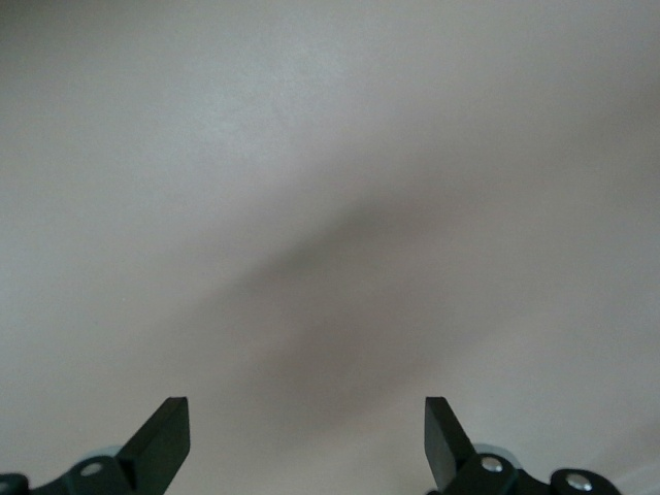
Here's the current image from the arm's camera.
Would you say the point at 122,62 or the point at 525,465 is farther from the camera?
point at 525,465
Is the point at 428,53 farther from the camera than the point at 322,311?
no
what is distance of the point at 104,437 to the camera
[centimeters]
52.9
For this image, determine the depth of the point at 494,469. [centimeters]
10.0
